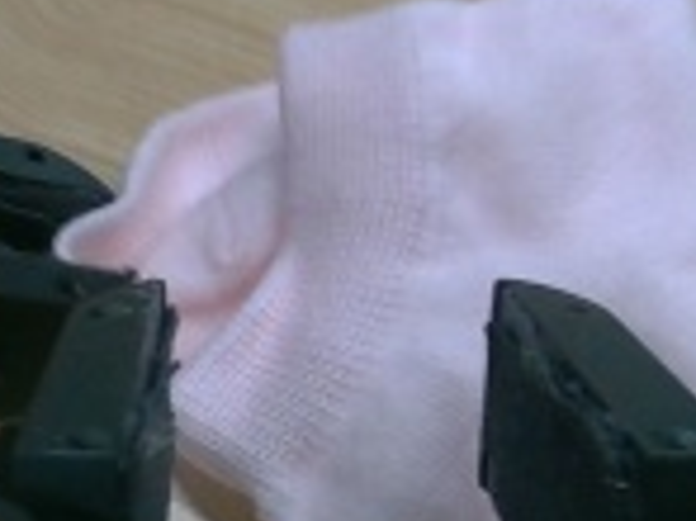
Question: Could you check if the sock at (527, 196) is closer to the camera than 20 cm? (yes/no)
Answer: Yes.

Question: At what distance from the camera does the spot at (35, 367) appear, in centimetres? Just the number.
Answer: 10.6

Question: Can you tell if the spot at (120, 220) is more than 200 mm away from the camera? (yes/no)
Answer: No.

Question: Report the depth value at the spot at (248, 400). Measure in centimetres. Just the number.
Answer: 11.9

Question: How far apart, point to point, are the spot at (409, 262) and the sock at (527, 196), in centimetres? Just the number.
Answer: 1.7

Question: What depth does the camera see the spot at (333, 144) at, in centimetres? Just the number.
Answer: 13.1

